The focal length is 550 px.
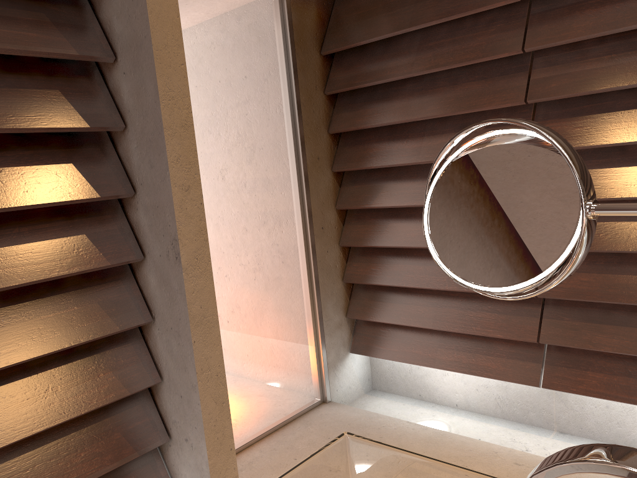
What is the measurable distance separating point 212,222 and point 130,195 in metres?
0.67

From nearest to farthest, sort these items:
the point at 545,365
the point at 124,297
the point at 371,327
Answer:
the point at 124,297
the point at 545,365
the point at 371,327

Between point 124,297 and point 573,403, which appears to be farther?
point 573,403

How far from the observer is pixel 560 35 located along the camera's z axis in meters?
1.98

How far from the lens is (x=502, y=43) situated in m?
2.14

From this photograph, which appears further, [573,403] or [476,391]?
[476,391]

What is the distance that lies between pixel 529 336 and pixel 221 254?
1300 millimetres

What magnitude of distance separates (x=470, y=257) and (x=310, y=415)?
224cm

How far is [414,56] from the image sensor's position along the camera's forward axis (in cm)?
241

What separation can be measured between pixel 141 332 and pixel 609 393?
5.60ft

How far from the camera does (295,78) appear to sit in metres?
2.57

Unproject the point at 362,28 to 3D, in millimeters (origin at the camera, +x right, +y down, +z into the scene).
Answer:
(206, -973, 2549)

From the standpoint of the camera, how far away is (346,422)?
2.54 meters

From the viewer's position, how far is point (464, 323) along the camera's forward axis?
7.98 feet

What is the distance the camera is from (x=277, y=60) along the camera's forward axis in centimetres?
252

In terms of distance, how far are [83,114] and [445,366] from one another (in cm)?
184

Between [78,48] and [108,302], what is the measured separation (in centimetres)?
70

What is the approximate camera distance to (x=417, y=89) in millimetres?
2459

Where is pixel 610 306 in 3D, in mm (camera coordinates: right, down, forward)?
(1107, 256, 2090)

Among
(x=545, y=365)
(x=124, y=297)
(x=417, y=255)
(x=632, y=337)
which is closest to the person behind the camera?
(x=124, y=297)

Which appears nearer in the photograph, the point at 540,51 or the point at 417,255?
the point at 540,51

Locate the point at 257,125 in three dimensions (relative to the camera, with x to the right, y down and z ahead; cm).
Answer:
(-27, -50, 243)

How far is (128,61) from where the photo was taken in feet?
5.00
